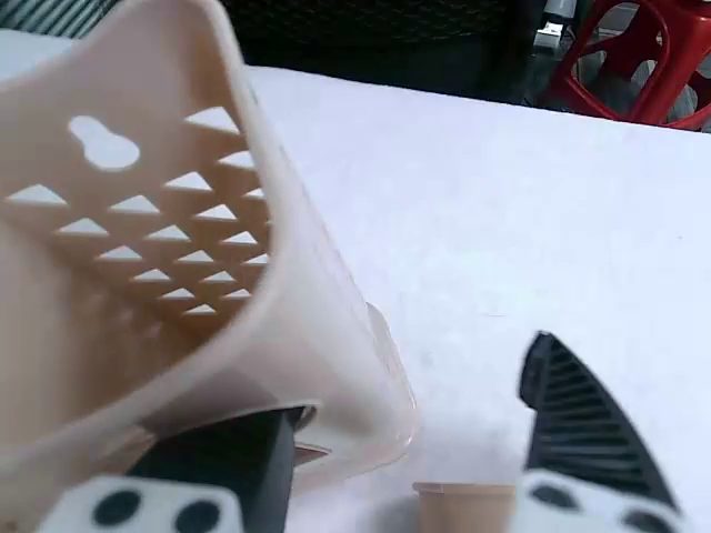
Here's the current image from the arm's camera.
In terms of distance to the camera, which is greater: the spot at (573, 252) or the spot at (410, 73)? The spot at (410, 73)
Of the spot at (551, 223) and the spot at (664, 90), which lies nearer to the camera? The spot at (551, 223)
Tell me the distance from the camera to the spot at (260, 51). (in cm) About 55 centimetres
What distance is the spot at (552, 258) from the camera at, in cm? About 28 centimetres
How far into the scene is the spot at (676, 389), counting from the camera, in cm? About 25 centimetres
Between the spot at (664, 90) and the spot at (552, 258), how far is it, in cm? About 78 centimetres
